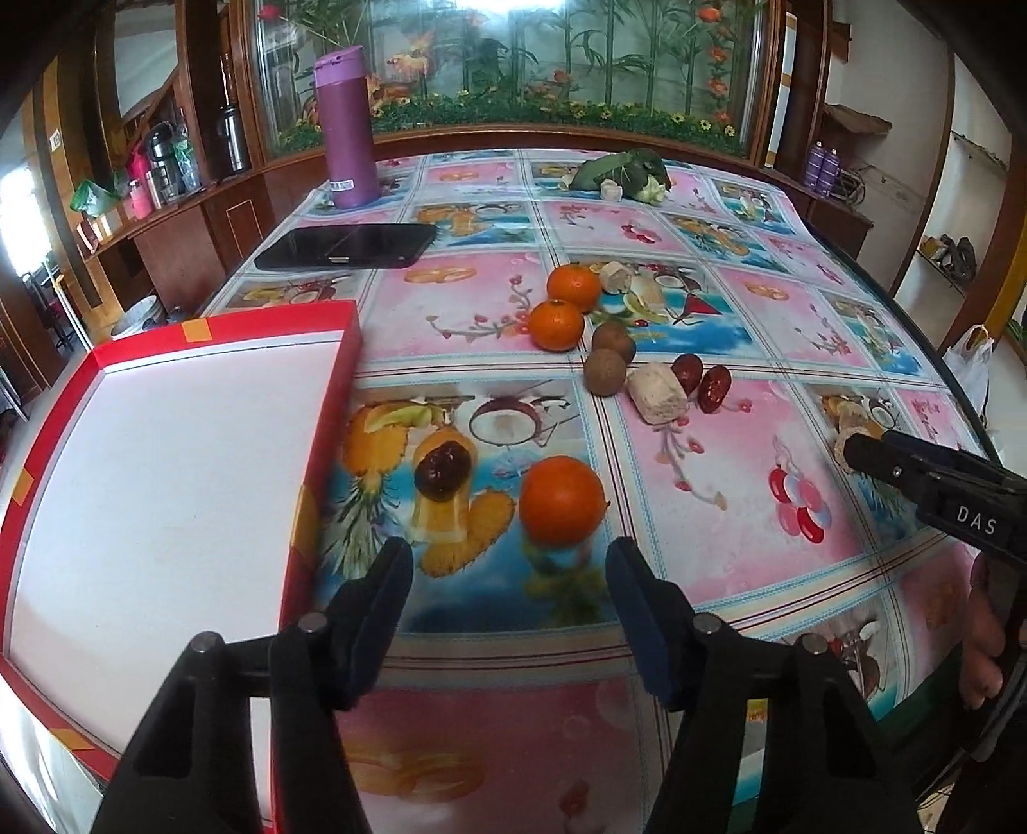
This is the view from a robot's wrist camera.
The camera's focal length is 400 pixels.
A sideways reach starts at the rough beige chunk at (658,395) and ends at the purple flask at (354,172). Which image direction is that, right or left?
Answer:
left
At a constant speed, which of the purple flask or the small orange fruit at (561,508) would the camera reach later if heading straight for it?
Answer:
the purple flask
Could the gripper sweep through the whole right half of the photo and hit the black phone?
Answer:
no
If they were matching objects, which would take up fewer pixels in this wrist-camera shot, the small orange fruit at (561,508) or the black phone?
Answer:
the black phone
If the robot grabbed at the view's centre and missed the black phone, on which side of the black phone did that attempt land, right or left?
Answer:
right
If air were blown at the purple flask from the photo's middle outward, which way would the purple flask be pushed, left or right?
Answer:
left
